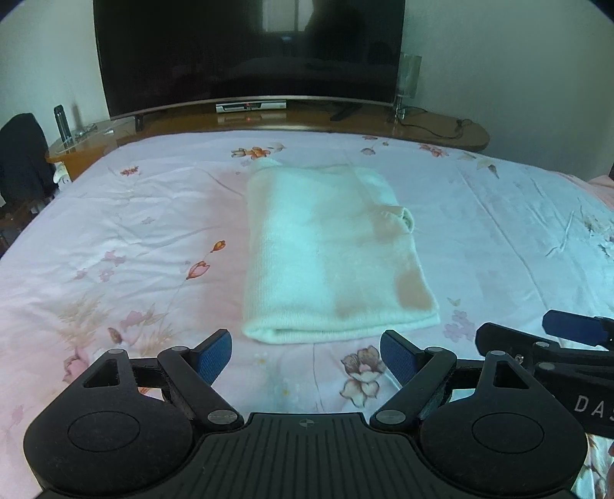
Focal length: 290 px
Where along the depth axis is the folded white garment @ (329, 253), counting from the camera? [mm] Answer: 290 millimeters
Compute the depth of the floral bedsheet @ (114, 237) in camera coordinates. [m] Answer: 0.327 meters
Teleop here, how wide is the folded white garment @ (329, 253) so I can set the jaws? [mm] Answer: 172 millimeters
